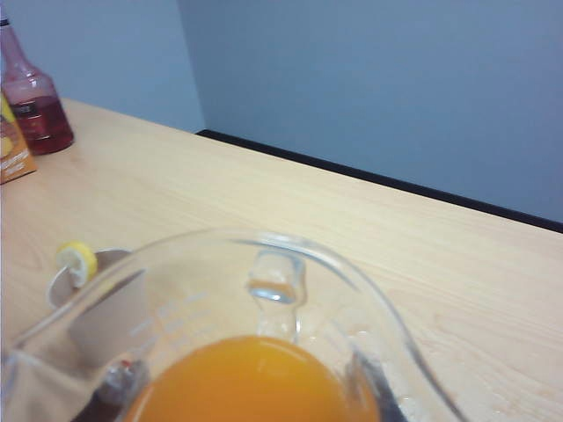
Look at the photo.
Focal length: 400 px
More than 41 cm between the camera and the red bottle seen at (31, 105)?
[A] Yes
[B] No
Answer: A
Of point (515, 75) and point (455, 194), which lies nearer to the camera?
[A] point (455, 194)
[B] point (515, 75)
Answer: B
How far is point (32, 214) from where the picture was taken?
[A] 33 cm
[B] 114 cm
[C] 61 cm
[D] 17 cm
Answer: C
